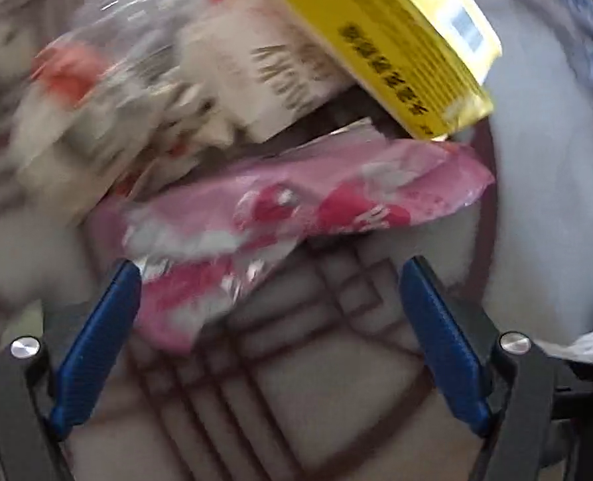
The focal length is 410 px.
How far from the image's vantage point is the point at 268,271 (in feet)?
0.54

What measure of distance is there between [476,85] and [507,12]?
144mm

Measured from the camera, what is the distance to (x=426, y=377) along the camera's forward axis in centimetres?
17.4

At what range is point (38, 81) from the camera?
0.357 ft

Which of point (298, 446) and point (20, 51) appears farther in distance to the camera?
point (20, 51)

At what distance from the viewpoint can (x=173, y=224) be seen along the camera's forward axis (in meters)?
0.14

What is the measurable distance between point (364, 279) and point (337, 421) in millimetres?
65

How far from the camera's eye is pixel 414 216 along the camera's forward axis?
0.15m

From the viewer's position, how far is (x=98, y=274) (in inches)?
6.50

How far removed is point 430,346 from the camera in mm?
101

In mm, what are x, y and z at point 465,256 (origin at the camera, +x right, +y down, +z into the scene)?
(83, 10, 190)

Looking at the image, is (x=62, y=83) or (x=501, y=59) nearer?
(x=62, y=83)

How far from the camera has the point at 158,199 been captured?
0.14 metres

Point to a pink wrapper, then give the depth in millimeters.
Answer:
(296, 216), 148 millimeters

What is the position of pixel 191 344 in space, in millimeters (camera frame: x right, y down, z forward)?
(-42, 44, 163)

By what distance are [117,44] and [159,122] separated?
6.7 cm

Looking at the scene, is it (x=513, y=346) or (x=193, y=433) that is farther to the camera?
(x=193, y=433)

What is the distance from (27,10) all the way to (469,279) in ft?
1.00

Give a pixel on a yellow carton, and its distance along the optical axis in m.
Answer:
[395,18], 0.136 m
